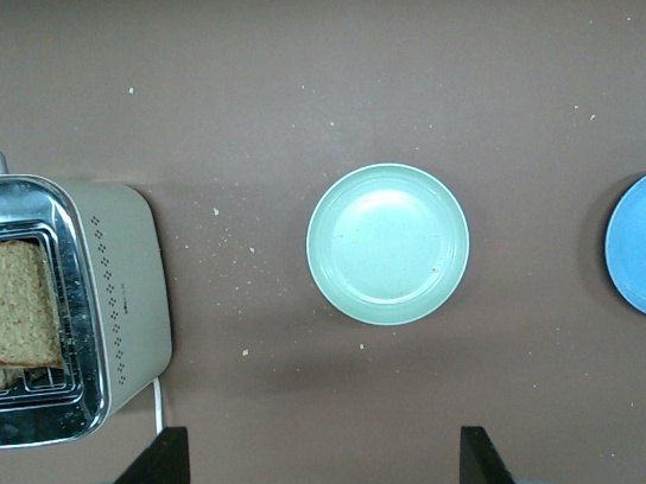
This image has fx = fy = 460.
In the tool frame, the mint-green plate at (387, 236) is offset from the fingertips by 0.050 metres right, 0.058 metres up and 0.421 metres forward.
